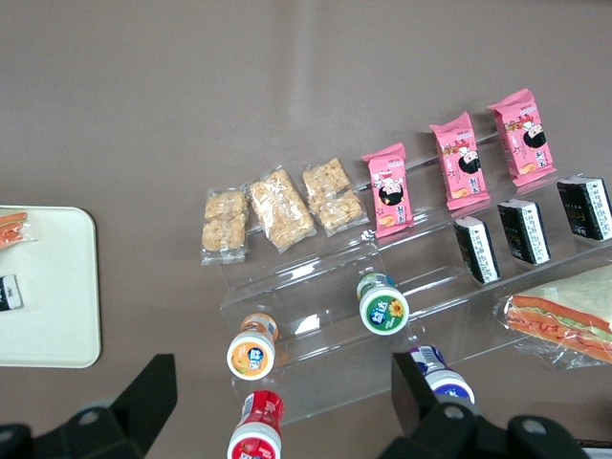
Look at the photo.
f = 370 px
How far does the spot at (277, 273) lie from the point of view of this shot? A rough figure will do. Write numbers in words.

fifty-nine centimetres

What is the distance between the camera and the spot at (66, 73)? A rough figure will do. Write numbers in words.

fifty-six centimetres

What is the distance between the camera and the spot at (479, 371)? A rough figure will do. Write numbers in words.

sixty centimetres

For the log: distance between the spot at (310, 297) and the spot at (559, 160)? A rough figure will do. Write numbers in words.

forty-four centimetres

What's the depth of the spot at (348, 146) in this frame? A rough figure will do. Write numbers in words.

fifty-seven centimetres

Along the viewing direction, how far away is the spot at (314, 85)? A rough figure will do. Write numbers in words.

fifty-six centimetres

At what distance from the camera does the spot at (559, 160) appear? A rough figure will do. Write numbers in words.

fifty-six centimetres

